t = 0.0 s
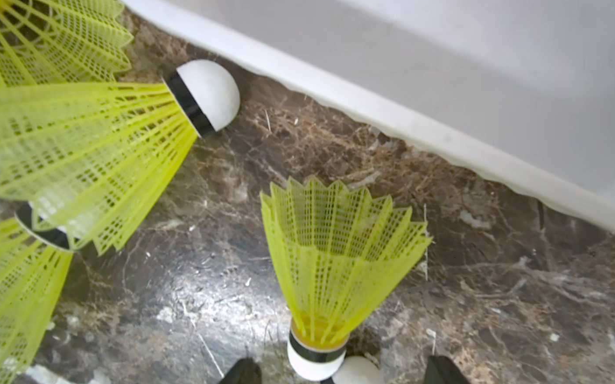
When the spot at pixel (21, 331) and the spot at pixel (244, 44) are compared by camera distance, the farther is the spot at pixel (21, 331).
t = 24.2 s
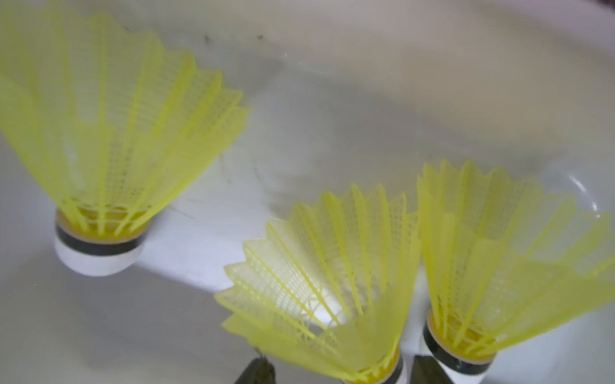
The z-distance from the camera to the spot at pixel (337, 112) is 0.11 metres.
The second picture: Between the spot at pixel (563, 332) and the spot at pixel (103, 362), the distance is 0.20 metres.
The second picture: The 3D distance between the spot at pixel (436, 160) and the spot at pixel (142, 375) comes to 0.15 metres.
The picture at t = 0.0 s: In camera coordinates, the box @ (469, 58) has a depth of 0.13 metres.
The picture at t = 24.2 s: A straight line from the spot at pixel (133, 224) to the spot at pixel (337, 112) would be 0.08 metres long.
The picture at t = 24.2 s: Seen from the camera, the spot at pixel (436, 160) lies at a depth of 0.11 metres.
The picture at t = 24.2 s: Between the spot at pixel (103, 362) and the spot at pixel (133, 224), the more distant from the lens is the spot at pixel (103, 362).
